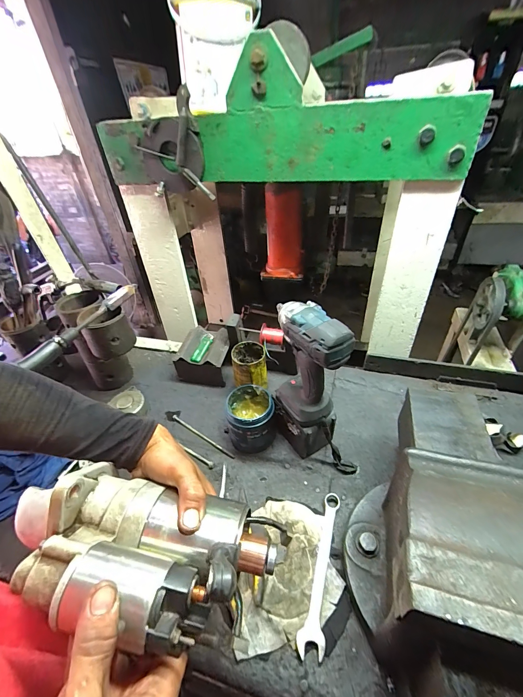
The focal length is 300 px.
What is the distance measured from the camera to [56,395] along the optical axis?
0.318 m

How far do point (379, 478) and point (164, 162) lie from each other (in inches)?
31.04

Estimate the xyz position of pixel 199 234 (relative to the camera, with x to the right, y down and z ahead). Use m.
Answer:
(-0.225, -0.415, 1.098)

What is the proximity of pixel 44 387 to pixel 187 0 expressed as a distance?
0.621 m

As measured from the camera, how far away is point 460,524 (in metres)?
0.245

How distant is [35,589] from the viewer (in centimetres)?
21.9

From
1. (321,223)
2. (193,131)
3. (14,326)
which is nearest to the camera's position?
(193,131)

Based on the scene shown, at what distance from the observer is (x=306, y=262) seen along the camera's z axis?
0.933m

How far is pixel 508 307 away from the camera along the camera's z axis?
29.37 inches

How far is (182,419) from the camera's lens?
26.22 inches

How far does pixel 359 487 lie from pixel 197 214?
3.157 ft

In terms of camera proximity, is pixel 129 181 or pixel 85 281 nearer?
pixel 85 281

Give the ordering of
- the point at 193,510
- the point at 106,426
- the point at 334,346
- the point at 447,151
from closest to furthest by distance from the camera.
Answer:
1. the point at 193,510
2. the point at 106,426
3. the point at 334,346
4. the point at 447,151

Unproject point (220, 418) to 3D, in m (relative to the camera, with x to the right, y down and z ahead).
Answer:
(-0.090, 0.153, 0.662)

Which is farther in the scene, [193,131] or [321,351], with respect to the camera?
[193,131]

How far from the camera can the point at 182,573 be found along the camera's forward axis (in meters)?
0.228

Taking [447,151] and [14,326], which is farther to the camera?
[14,326]

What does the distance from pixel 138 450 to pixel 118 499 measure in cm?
5.6

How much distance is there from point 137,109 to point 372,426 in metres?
0.914

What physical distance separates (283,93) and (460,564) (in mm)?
681

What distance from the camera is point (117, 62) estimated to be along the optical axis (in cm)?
168.3

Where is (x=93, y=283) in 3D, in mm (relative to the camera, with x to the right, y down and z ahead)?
(-357, -139, 643)

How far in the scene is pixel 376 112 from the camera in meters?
0.515
